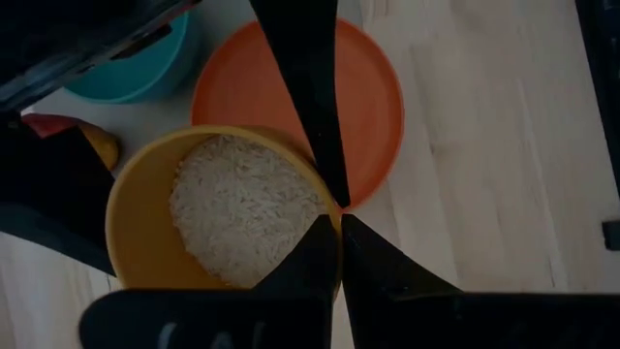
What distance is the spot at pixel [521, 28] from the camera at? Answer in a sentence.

By my estimate, the spot at pixel [521, 28] is 11.7 inches from the camera.

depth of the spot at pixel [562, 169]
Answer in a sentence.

From the viewpoint of this photo, the spot at pixel [562, 169] is 11.5 inches away.

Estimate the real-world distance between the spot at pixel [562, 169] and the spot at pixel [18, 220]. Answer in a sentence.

The real-world distance between the spot at pixel [562, 169] and the spot at pixel [18, 220] is approximately 15.1 inches.

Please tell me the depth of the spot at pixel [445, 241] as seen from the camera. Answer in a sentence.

In camera coordinates, the spot at pixel [445, 241] has a depth of 12.1 inches.

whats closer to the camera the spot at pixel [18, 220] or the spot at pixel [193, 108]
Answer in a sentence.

The nearer to the camera, of the spot at pixel [18, 220] and the spot at pixel [193, 108], is the spot at pixel [18, 220].

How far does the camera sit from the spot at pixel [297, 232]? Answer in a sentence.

The z-distance from the camera to the spot at pixel [297, 232] is 5.1 inches.

